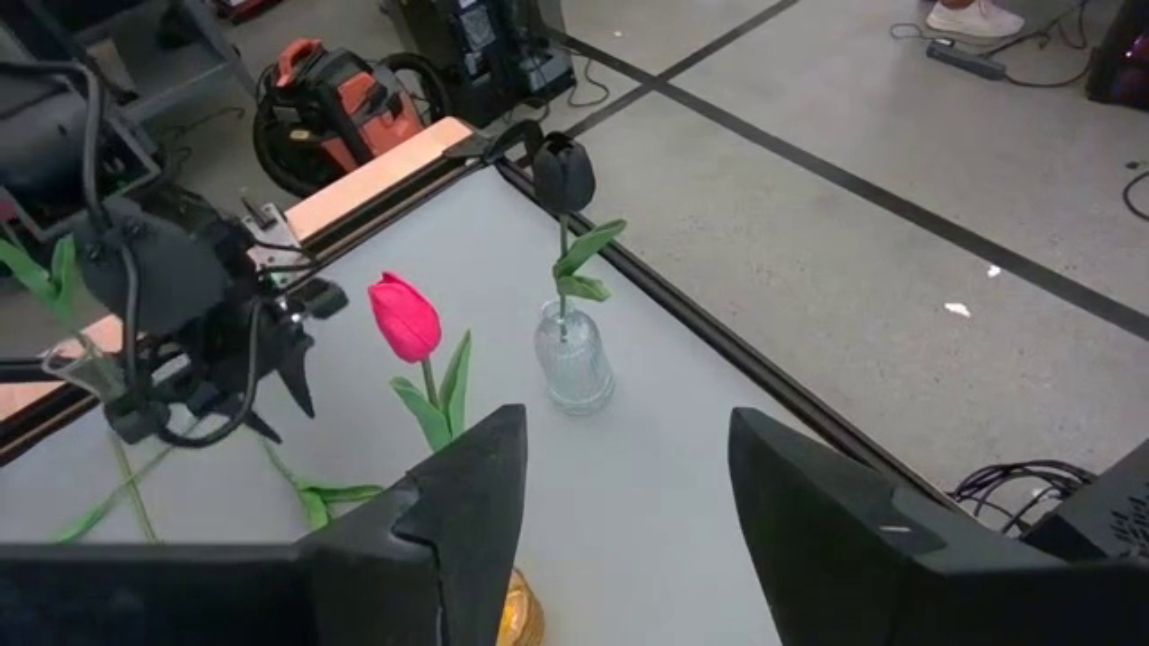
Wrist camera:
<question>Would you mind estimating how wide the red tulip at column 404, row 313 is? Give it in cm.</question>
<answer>Approx. 2.6 centimetres.</answer>
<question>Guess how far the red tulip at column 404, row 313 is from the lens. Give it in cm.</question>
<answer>Approx. 27.9 centimetres.</answer>
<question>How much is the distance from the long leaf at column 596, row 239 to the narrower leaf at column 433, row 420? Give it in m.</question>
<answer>Approx. 0.152 metres.</answer>
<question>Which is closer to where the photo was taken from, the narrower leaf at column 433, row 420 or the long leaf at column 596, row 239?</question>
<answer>The narrower leaf.</answer>
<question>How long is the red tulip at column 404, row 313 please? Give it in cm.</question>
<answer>Approx. 4.5 centimetres.</answer>
